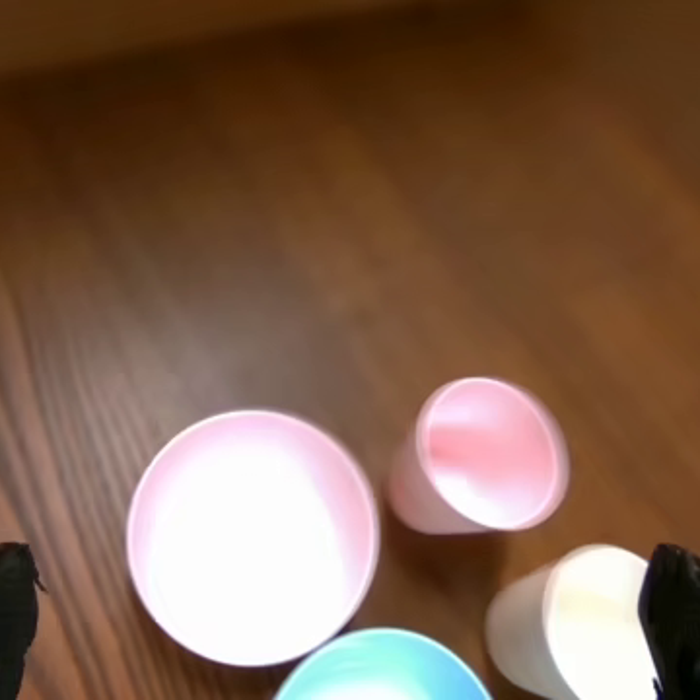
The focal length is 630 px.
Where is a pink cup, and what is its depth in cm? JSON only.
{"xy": [485, 454], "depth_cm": 36.5}
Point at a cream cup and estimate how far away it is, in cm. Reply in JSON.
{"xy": [576, 619], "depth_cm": 28.9}
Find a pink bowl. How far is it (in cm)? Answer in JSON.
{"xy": [251, 533], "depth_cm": 34.4}
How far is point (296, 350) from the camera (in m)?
0.405
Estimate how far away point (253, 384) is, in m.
0.387
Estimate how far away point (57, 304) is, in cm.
37.6
